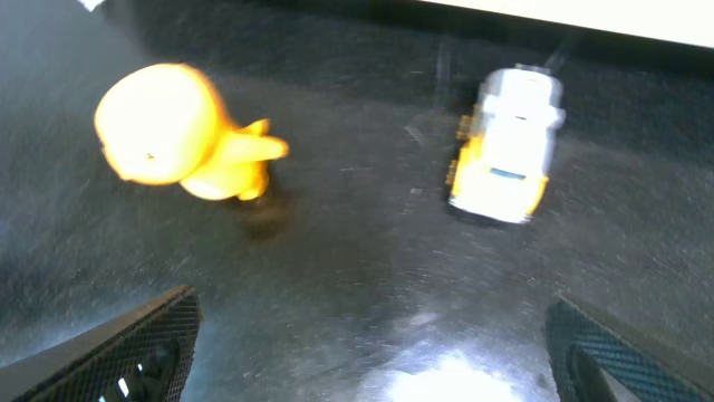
Prompt: To pick up the orange round toy, how wide is it across? Tell me briefly.
Response: Somewhere near 6.8 centimeters.

Prompt: how big is the orange round toy lengthwise
Tell me briefly.
Response: That's around 13.6 centimeters.

